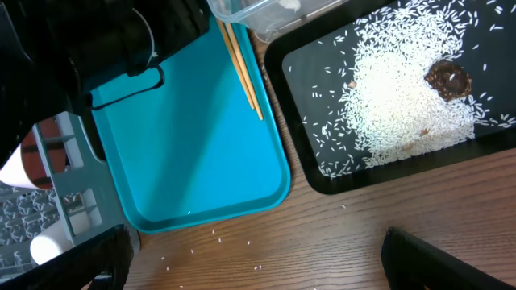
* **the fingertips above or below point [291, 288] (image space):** above
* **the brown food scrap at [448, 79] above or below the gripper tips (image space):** above
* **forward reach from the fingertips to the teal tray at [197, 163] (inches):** 11
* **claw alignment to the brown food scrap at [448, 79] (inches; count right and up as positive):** [7, 1]
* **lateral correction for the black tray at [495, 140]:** right
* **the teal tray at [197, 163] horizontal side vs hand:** left
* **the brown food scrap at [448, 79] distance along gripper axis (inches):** 7
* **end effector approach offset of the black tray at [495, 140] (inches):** 6
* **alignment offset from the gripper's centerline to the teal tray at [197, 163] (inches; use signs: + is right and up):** [-4, -5]
